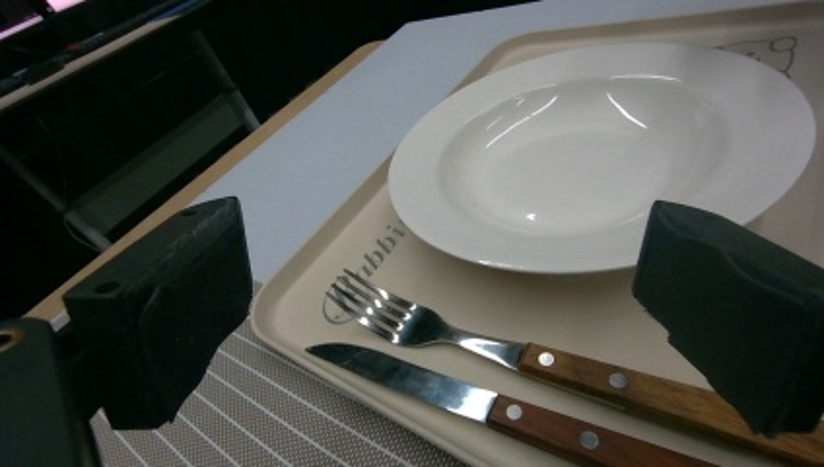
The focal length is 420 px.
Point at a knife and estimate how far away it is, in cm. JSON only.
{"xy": [580, 442], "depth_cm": 14.4}
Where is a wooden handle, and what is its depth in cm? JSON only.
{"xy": [688, 405], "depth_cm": 14.2}
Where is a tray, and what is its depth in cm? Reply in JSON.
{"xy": [580, 314], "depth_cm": 19.1}
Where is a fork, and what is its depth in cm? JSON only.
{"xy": [407, 323], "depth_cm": 21.7}
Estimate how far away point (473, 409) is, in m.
0.17
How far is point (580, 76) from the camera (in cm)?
29.1
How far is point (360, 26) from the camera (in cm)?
138.5
